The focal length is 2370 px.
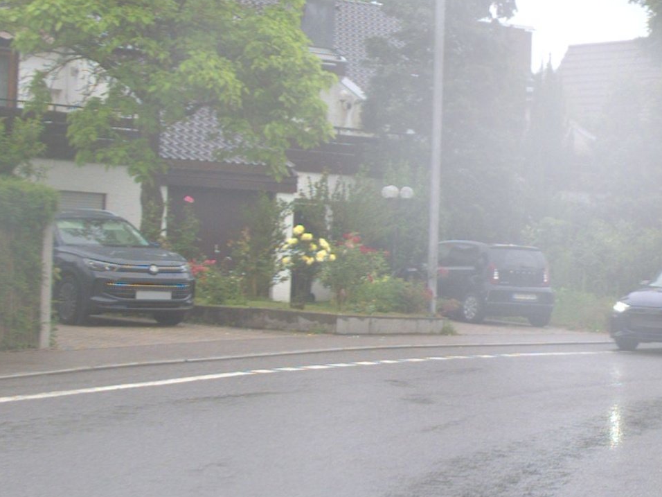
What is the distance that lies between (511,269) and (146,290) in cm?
940

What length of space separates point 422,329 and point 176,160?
5614 millimetres

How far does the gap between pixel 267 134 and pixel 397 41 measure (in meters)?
13.0

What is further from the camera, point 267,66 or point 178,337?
point 267,66

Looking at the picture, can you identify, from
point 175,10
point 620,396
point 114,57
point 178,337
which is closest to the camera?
point 620,396

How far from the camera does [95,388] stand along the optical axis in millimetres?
21923

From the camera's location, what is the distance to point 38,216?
26970 mm

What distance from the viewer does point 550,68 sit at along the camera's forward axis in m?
61.3

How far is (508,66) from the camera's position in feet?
160

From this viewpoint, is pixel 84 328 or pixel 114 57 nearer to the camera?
pixel 84 328

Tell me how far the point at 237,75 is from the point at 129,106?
199 centimetres

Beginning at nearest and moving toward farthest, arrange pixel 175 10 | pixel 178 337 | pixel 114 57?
pixel 178 337 → pixel 175 10 → pixel 114 57

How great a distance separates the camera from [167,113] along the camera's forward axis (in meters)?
44.2

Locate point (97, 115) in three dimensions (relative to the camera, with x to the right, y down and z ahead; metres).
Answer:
(-4.01, -2.27, 40.91)

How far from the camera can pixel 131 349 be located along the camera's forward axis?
26995 mm

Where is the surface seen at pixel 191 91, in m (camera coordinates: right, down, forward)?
(-2.26, -2.52, 38.52)

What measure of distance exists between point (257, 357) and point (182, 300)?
20.9 ft

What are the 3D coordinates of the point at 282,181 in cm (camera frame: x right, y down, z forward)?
(-82, -112, 4019)

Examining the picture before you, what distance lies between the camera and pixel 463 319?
3686 centimetres

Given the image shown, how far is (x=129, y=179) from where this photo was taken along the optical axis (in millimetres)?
43718

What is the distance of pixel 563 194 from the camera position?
173 feet

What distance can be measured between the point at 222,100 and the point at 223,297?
5.53m

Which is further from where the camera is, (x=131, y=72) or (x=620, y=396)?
(x=131, y=72)
